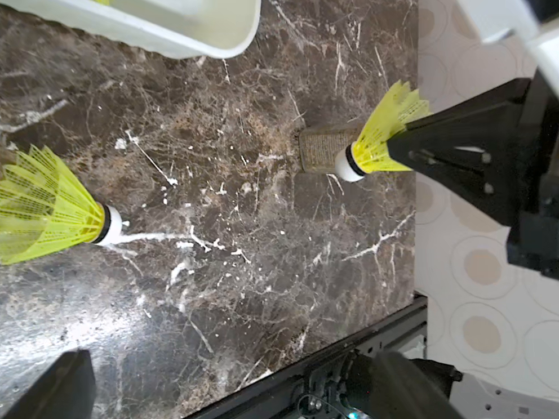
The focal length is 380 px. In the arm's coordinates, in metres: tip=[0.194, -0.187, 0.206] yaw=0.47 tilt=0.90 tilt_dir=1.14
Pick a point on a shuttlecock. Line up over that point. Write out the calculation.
Shuttlecock: at (380, 143)
Spot straight below the gripper: (22, 258)
Offset right in the picture: about 0.197 m
Offset up in the picture: about 0.063 m
Picture right, in the arm's axes = (cos(yaw), sin(yaw)) = (cos(0.47), sin(0.47)) = (0.892, 0.453)
Picture up, in the arm's axes = (-sin(yaw), cos(yaw)) = (-0.453, 0.892)
Move = offset right * picture right + offset up * picture up = 0.197 * (0.892, 0.453) + 0.063 * (-0.453, 0.892) = (0.147, 0.145) m
Goal = tip + move = (0.194, -0.187) + (0.147, 0.145) = (0.341, -0.042) m
Length of the move = sqrt(0.147^2 + 0.145^2) = 0.206 m
Lined up before moving (within 0.02 m)? 0.206 >= 0.02, so no
